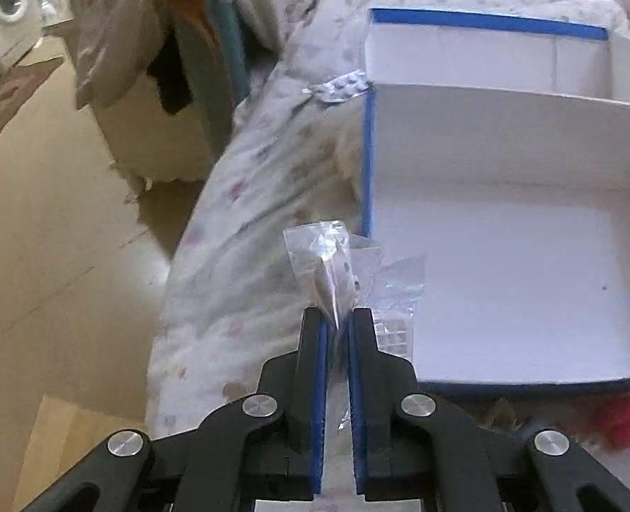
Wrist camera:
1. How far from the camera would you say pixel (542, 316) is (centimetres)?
34.4 centimetres
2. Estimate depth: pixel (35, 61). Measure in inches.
80.0 inches
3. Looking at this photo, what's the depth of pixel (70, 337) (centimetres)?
92.2 centimetres
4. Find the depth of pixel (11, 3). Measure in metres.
1.918 metres
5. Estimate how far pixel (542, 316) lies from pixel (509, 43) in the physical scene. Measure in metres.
0.357 metres
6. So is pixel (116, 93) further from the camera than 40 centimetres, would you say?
yep
